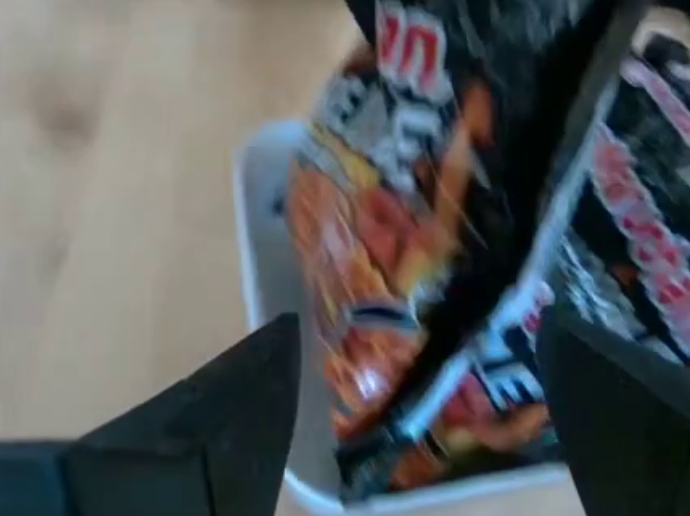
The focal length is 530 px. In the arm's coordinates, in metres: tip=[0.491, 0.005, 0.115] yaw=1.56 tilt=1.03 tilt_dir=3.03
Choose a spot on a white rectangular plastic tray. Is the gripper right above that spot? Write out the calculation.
White rectangular plastic tray: pixel (274, 290)
Going straight down, the gripper lands at: (337, 487)
Error right in the picture ≈ -0.032 m
Error up in the picture ≈ 0.084 m
Picture right, in the arm's axes = (cos(yaw), sin(yaw)) = (cos(1.56), sin(1.56)) = (0.011, 1.000)
Picture up, in the arm's axes = (-sin(yaw), cos(yaw)) = (-1.000, 0.011)
Move = error right × picture right + error up × picture up = -0.032 × (0.011, 1.000) + 0.084 × (-1.000, 0.011) = (-0.084, -0.031) m
New position = tip + move = (0.491, 0.005) + (-0.084, -0.031) = (0.407, -0.026) m
Distance to move = √((-0.084)² + (-0.031)²) = 0.090 m
Lined up (within 0.02 m)? 0.090 ≥ 0.02, so no
